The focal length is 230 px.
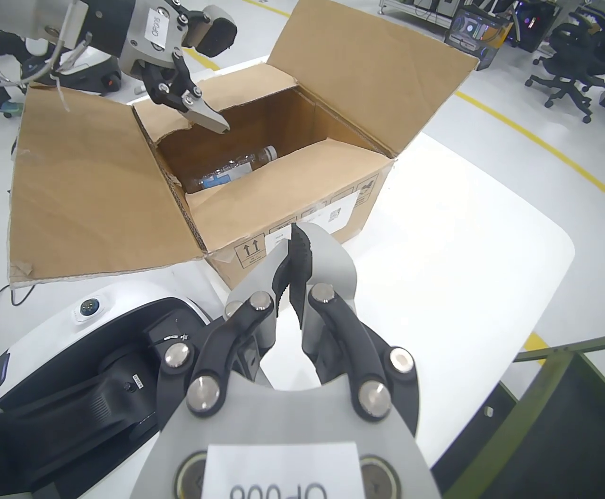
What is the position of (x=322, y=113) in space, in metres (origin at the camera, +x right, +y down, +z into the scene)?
(0.046, -0.194, 0.323)

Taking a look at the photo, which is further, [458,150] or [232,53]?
[232,53]

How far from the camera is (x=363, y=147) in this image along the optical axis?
11.32 inches

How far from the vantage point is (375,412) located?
0.053 m

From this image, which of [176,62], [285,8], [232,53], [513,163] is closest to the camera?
[176,62]

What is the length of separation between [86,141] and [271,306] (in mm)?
235

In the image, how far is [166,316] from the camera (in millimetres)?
681

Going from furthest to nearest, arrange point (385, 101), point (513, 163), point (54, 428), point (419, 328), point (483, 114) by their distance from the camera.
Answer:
point (483, 114)
point (513, 163)
point (54, 428)
point (419, 328)
point (385, 101)

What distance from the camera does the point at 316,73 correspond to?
31.6 cm

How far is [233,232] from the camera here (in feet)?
0.708

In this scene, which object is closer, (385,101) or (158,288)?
(385,101)

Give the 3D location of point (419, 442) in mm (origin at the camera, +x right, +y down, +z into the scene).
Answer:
(156, 235, 255)

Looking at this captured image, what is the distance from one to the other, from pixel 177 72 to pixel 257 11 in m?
3.799

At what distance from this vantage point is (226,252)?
215 millimetres

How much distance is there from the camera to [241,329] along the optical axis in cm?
7.7

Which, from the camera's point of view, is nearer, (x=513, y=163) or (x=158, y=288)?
(x=158, y=288)

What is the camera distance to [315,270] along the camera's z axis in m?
0.098

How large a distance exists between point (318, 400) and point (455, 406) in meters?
0.337

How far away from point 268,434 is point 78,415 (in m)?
0.761

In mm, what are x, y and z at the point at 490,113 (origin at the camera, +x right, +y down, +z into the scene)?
(1603, -1060, 1634)

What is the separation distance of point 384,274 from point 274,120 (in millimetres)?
347

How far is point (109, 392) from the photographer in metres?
0.558

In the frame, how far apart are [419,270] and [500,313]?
5.31 inches
